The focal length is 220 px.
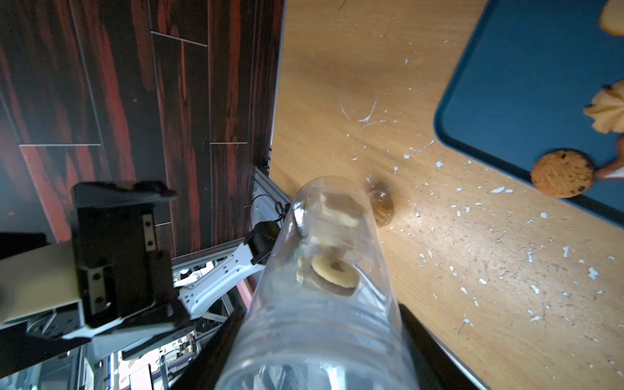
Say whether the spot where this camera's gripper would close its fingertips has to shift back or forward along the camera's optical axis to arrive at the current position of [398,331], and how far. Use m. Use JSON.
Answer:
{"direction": "back", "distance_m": 0.026}

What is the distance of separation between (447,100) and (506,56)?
66mm

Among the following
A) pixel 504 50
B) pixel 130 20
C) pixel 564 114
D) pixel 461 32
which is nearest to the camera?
pixel 564 114

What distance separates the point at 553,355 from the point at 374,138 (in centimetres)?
33.3

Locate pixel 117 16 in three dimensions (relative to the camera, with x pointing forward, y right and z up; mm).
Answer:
(418, -380, 315)

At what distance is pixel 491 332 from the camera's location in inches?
11.22

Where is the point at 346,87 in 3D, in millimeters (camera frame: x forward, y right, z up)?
(413, 57, 186)

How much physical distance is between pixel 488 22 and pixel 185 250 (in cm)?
86.2

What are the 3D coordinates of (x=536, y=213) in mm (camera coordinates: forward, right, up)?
(238, 241, -21)

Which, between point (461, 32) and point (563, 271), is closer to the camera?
point (563, 271)

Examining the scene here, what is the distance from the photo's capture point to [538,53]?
0.219 metres

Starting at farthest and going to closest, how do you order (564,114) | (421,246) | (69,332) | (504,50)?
(421,246) → (504,50) → (564,114) → (69,332)

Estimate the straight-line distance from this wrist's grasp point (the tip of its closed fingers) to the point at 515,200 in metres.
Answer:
0.278

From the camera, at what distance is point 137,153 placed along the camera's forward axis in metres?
0.528

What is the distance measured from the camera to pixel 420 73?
309 mm

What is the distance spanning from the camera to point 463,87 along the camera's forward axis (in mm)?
270

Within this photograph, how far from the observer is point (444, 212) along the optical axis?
30.9 cm

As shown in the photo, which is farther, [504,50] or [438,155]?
[438,155]

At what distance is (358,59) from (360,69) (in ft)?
0.053

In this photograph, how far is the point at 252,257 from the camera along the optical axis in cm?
45.7

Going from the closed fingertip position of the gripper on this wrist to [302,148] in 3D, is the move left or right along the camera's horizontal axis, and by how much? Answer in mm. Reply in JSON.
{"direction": "left", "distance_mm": 34}

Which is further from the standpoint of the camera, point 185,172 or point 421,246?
point 185,172

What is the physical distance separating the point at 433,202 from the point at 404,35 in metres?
0.232

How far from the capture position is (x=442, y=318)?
1.085 feet

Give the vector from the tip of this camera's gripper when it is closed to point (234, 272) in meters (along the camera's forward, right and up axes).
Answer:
(0.364, -0.173, -0.104)

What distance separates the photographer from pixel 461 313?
0.310 metres

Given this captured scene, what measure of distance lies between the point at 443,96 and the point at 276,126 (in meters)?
0.438
